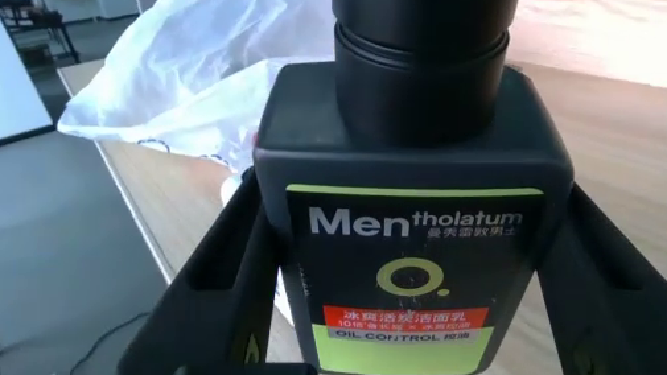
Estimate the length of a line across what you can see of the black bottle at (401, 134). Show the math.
Real size ≈ 6.7 cm
Edge pixels: (269, 98), (573, 181)
Apparent size = sqrt((573 - 269)^2 + (181 - 98)^2) = 315 px
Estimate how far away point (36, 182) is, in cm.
226.1
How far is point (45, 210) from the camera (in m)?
2.005
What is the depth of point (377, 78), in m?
0.076
